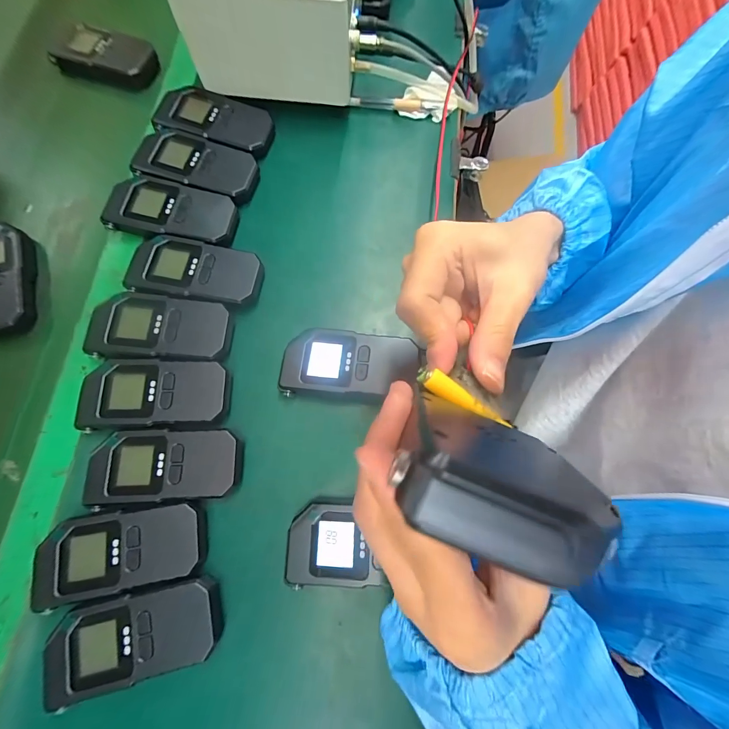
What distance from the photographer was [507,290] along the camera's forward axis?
0.564 ft

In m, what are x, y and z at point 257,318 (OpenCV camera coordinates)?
(-0.098, -0.042, 0.313)

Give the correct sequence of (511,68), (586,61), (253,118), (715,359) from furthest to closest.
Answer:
(586,61), (511,68), (253,118), (715,359)

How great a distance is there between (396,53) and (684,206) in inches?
12.84

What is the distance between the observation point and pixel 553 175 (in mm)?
242

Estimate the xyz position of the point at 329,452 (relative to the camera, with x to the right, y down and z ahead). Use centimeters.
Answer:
(-3.3, 8.1, 31.4)

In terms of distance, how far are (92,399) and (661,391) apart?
1.346 ft

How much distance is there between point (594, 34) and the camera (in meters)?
1.148

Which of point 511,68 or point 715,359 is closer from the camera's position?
point 715,359

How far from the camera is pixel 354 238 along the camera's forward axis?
1.174 ft

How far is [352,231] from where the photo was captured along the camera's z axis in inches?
14.23

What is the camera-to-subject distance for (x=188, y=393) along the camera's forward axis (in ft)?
0.944

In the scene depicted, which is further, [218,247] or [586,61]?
[586,61]

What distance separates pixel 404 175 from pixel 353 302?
167mm

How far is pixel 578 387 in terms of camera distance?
24.3 centimetres

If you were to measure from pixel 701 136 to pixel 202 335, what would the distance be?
0.372m

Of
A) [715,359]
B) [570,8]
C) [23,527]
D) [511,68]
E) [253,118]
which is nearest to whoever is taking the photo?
[715,359]

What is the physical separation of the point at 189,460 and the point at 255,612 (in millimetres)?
133

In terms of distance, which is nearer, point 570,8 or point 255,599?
point 255,599

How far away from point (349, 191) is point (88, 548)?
1.297 ft

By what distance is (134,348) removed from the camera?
0.292 metres

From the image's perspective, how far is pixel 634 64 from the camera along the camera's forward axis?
3.744ft

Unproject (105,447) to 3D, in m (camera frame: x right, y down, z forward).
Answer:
(-0.209, 0.067, 0.274)
